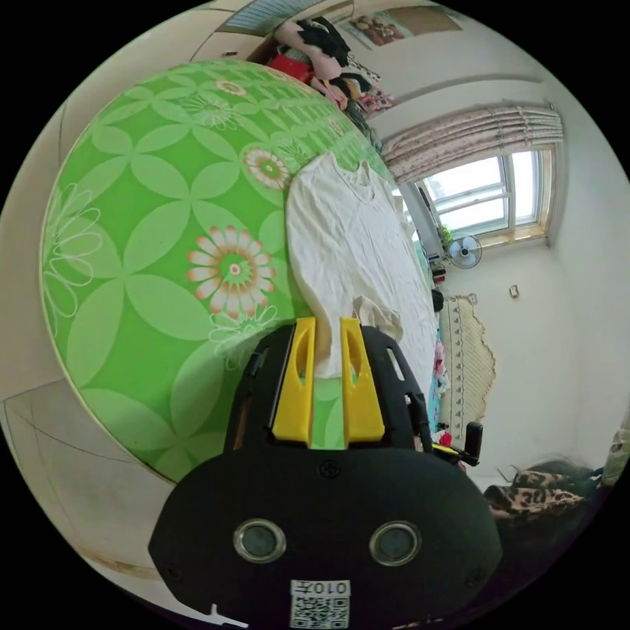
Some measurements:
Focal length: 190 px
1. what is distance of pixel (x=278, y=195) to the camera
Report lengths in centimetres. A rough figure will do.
Close to 21 cm.
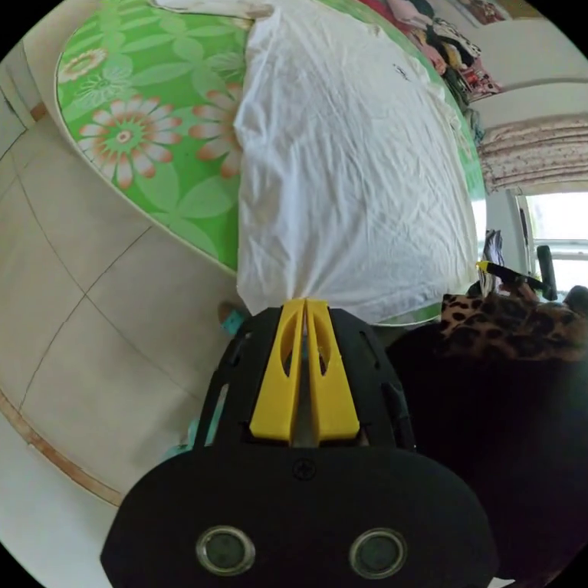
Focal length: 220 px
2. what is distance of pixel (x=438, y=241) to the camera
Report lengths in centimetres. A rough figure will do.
Close to 34 cm.
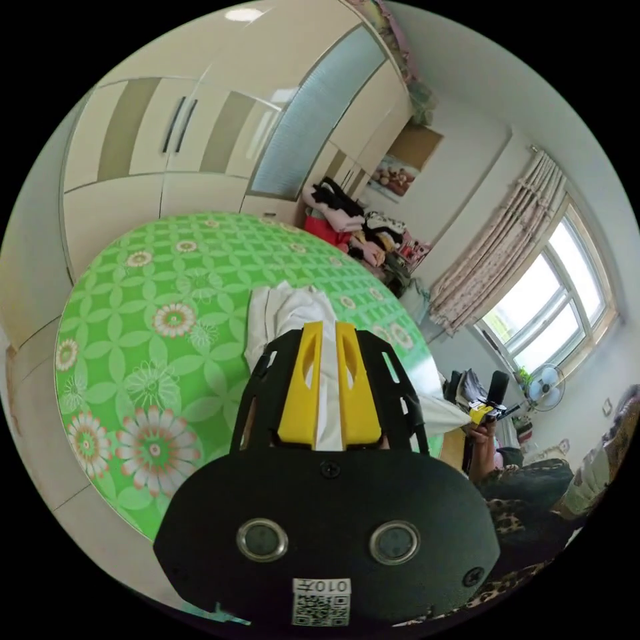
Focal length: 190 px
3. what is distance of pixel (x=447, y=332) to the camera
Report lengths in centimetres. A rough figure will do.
Close to 196 cm.
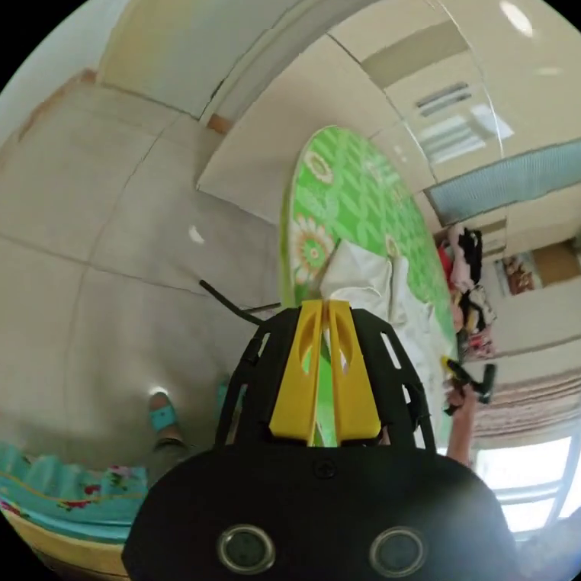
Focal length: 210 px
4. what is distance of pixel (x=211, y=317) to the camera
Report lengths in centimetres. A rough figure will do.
Close to 108 cm.
